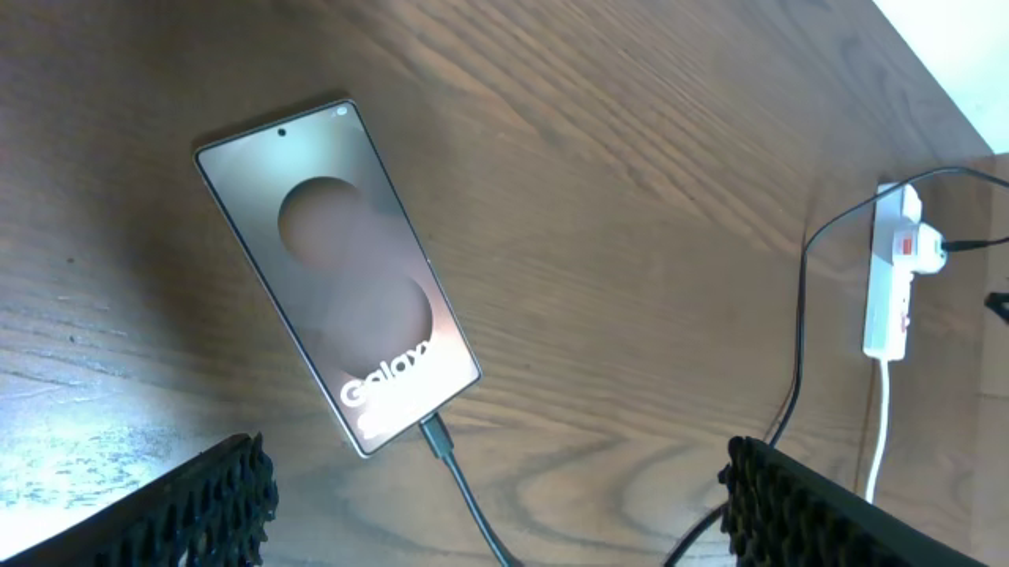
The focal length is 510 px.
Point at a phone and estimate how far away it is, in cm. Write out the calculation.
Position in the image: (295, 178)
Endpoints: (270, 122), (419, 420)
Apparent span = sqrt((419 - 270)**2 + (420 - 122)**2) = 333 px
Real span ~ 16.2 cm
Distance = focal length * real span / apparent span = 510 * 16.2 / 333 = 24.8 cm
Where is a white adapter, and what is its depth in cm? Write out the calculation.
Position in the image: (908, 252)
Endpoints: (899, 358), (913, 190)
Apparent span = sqrt((913 - 899)**2 + (358 - 190)**2) = 169 px
Real span ~ 20.0 cm
Distance = focal length * real span / apparent span = 510 * 20.0 / 169 = 60.4 cm
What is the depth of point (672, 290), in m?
0.399
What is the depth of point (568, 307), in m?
0.340
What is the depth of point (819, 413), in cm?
53.0
